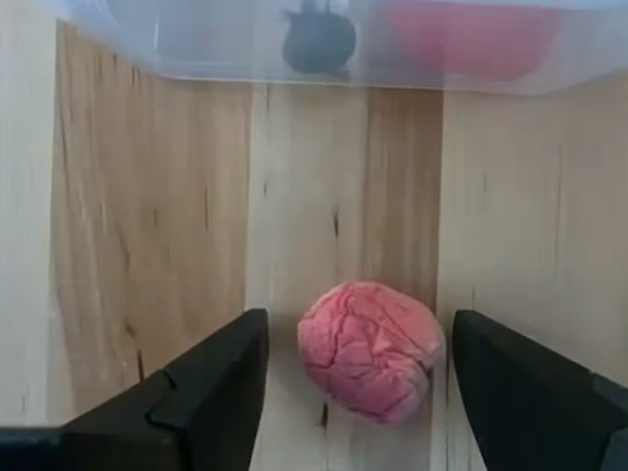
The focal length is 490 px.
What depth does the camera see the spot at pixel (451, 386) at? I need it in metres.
Approx. 0.110m.
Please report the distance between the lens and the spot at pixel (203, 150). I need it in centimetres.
Approx. 10.9cm.
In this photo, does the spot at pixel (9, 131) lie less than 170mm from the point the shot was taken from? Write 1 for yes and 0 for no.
1
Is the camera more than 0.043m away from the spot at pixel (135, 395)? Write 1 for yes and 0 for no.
1
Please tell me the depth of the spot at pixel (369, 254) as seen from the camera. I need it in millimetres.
Approx. 110mm.
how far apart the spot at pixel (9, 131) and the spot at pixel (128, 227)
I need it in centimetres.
Approx. 3.3cm.
